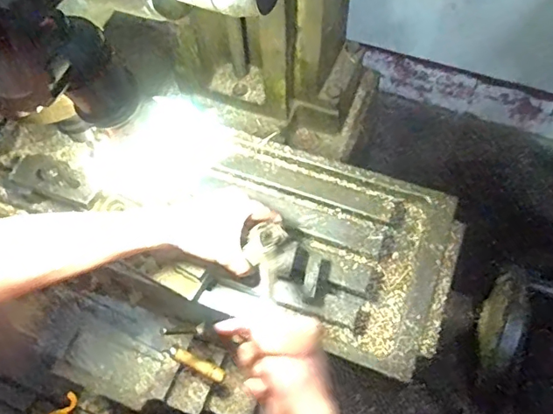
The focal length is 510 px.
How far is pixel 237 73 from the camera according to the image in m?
0.909

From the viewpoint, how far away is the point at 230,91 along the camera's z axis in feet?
3.005

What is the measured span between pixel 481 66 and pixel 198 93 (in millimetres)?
1007

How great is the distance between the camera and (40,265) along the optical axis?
1.401ft

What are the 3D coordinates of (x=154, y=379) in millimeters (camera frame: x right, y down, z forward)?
(-173, 245, 719)

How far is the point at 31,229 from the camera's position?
1.408 feet

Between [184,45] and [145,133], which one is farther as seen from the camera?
[184,45]

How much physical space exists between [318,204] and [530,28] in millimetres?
1049

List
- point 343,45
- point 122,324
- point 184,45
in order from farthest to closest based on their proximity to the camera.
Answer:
point 343,45, point 184,45, point 122,324

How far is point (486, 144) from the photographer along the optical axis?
4.842 ft

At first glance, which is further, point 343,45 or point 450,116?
point 450,116

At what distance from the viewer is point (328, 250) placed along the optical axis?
0.623 metres

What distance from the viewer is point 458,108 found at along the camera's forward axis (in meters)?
1.725

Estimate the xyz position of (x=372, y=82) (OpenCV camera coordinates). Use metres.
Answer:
(0.195, -0.252, 1.029)

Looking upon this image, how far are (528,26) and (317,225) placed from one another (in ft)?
3.535

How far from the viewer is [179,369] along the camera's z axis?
2.432 ft

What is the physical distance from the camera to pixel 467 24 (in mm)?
1438

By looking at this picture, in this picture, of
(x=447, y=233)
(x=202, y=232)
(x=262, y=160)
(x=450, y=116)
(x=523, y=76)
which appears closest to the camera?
(x=202, y=232)

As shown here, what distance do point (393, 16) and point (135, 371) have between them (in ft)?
4.117

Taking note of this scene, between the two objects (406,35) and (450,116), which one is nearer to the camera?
(406,35)

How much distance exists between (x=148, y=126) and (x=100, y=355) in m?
0.340

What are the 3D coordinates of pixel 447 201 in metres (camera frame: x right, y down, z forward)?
(0.215, -0.007, 0.638)

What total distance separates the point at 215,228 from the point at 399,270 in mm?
238
